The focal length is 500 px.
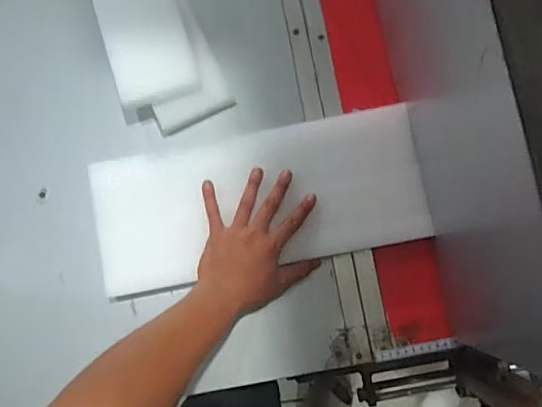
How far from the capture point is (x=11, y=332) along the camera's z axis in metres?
0.67

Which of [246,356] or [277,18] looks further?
[277,18]

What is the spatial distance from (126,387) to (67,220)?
352mm

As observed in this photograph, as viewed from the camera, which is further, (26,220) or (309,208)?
(26,220)

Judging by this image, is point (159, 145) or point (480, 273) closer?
point (480, 273)

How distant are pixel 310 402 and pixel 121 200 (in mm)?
966

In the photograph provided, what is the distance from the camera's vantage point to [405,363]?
624mm

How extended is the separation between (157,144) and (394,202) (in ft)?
1.06

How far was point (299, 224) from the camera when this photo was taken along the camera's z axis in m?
0.61

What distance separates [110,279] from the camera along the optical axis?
0.63 m

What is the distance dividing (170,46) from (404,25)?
302mm

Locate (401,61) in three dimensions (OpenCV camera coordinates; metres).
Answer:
(0.172, -0.187, 0.651)

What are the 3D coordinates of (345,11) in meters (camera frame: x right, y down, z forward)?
(0.104, -0.267, 0.690)

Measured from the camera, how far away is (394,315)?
2.074ft

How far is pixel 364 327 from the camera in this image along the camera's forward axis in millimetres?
629

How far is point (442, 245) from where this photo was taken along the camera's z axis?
62.4 centimetres

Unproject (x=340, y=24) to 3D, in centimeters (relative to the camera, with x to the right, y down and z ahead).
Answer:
(9.7, -24.8, 68.7)

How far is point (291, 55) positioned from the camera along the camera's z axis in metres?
0.69

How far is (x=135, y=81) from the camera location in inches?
25.34

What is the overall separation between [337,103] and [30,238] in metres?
0.45

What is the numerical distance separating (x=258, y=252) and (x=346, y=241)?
0.389 feet
